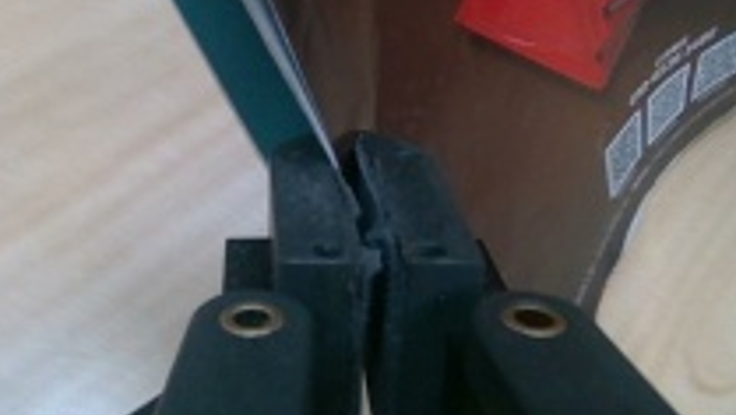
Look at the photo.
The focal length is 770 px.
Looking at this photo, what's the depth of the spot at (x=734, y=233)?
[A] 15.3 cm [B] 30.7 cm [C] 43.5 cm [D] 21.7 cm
[D]
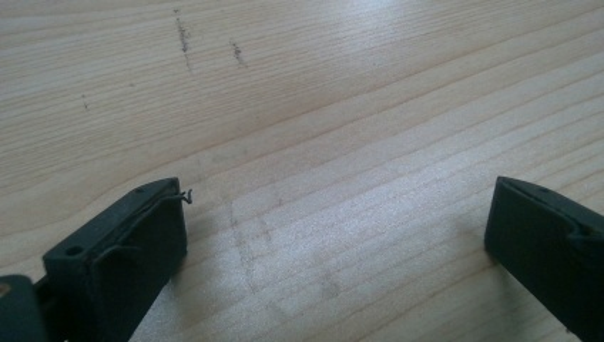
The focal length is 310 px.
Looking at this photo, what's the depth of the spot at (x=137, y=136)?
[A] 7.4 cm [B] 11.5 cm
[B]
